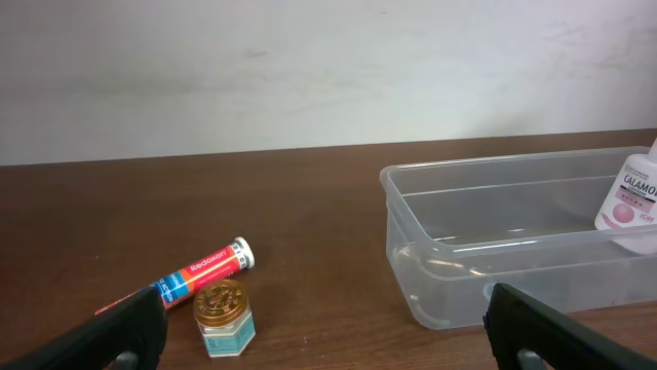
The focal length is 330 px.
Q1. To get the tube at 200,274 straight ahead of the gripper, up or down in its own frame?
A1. down

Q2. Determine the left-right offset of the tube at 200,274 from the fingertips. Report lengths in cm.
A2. left: 12

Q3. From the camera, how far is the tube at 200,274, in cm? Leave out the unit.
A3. 31

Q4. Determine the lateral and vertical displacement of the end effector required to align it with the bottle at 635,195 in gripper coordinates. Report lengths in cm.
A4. right: 31, down: 8

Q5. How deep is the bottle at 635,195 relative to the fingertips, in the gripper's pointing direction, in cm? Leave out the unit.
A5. 23

